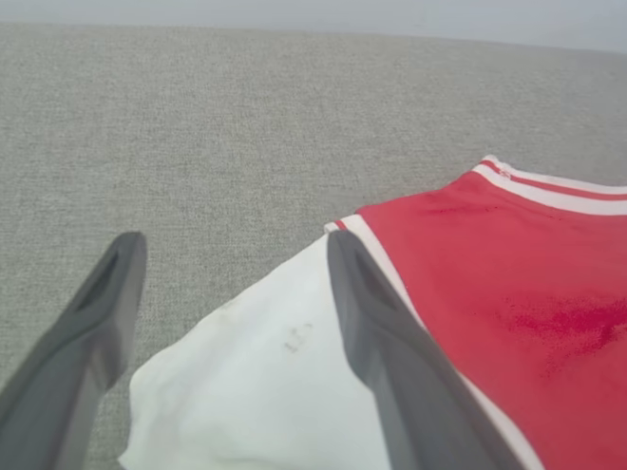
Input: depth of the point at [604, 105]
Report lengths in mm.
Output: About 347 mm.
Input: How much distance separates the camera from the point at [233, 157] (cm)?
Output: 23.8 cm, roughly.
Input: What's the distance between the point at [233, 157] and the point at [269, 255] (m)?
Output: Around 0.065 m.
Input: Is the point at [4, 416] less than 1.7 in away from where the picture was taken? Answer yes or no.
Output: no
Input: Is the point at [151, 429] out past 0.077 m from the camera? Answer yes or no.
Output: yes
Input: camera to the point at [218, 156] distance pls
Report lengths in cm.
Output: Somewhere near 23.7 cm.
